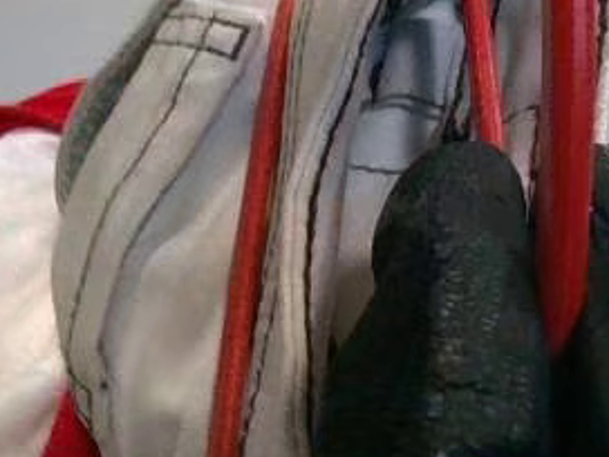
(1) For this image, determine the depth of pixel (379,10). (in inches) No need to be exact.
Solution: Depth: 5 inches.
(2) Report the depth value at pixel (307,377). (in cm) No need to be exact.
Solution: Maybe 10 centimetres.
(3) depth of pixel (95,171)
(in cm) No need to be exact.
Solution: Approximately 16 centimetres.
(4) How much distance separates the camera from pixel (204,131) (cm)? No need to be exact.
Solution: Somewhere near 14 centimetres.
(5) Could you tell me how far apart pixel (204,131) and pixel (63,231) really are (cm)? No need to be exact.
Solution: Close to 4 centimetres.
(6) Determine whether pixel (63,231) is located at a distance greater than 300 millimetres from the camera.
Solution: nope
